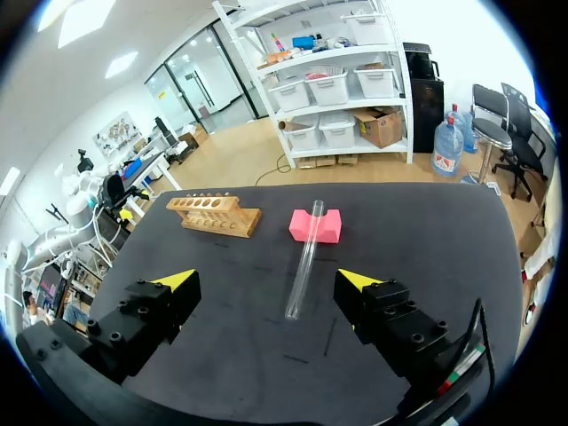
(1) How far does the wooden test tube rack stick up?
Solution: 3.3 in.
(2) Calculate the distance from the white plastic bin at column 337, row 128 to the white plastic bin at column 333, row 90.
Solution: 13.4 in.
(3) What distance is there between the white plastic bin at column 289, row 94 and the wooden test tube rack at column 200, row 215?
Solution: 48.2 in.
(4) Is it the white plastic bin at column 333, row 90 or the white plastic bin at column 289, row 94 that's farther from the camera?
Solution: The white plastic bin at column 289, row 94.
